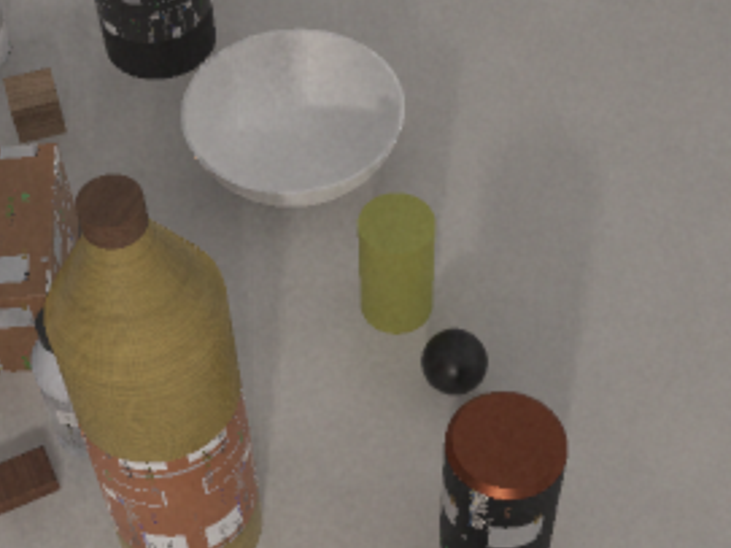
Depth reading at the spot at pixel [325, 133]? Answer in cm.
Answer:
104.6 centimetres
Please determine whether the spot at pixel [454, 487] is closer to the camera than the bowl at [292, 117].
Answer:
Yes
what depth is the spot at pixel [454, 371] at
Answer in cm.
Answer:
88.4 centimetres
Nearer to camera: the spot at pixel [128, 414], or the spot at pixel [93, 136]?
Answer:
The spot at pixel [128, 414]
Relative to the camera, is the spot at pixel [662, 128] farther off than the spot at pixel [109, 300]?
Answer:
Yes
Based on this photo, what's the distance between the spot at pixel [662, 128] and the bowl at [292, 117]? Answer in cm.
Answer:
27.5 centimetres
